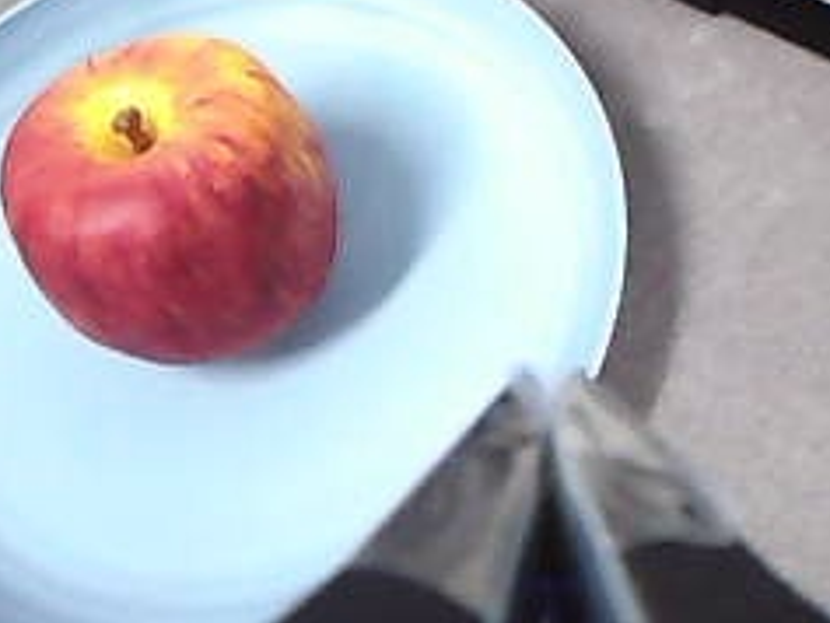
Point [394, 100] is 0 cm above the table.
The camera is 34 cm above the table.
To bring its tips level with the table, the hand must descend 22 cm.
